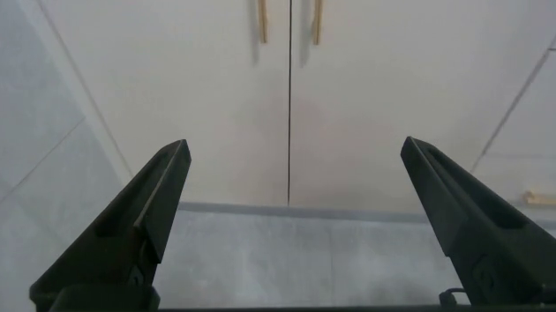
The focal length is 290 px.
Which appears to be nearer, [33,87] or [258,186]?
[33,87]

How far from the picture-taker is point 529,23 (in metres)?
0.43

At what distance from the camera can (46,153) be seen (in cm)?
50.1

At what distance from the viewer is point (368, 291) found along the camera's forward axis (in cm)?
74.4

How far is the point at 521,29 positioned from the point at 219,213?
32.32 inches

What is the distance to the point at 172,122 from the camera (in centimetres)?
59.1

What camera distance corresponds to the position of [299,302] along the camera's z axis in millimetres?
722

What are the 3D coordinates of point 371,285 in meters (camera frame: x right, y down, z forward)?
(0.248, 0.344, 0.755)

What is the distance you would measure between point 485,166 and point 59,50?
0.88m

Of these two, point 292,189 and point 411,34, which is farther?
point 292,189

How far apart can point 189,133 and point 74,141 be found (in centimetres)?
22.5

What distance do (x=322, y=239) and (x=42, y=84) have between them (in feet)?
2.45

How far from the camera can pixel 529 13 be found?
0.42m

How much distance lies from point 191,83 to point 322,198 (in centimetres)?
43.5

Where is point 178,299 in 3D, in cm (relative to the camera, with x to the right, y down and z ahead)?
(-25.5, 36.8, 72.5)

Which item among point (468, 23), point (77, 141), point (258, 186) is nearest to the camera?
point (468, 23)

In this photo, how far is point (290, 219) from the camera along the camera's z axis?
2.949 ft

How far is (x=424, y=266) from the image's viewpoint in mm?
790

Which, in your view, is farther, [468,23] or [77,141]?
[77,141]

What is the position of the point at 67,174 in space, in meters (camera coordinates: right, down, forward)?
(-0.411, 0.037, 0.553)

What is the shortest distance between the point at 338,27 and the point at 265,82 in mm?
152

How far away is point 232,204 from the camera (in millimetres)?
789

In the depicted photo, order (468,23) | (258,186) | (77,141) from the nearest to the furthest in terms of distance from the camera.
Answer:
(468,23) → (77,141) → (258,186)
